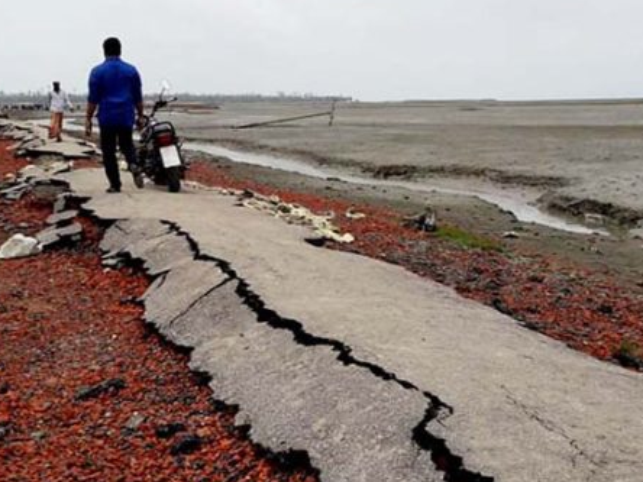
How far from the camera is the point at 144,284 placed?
7.90 metres

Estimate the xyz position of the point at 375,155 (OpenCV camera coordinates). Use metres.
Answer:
(1.90, -2.97, 29.63)

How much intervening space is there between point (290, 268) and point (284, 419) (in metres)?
3.23

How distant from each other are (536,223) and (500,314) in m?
8.88

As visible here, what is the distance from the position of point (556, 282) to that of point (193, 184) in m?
6.62

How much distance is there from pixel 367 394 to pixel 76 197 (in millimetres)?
7842

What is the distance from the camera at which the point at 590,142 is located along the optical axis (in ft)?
102

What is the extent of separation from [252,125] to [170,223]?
42.6 m

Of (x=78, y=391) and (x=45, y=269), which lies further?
(x=45, y=269)

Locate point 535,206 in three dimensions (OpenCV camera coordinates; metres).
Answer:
(4.68, -0.76, 18.45)

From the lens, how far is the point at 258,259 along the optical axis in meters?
7.98

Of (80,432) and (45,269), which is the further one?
(45,269)

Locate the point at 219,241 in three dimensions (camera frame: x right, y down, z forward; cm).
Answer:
(-103, 0, 878)

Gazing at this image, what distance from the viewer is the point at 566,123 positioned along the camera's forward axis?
4907cm

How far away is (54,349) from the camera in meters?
6.42

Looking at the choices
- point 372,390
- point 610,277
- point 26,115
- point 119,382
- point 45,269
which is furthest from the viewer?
point 26,115

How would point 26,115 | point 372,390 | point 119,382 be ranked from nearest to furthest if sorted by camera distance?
point 372,390 < point 119,382 < point 26,115

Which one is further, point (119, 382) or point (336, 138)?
point (336, 138)

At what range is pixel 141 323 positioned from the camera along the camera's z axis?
6803 mm

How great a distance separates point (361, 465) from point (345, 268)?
4250 mm

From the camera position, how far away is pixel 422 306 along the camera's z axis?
22.6ft

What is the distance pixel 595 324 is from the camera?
303 inches

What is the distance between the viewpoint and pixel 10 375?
5.93 meters
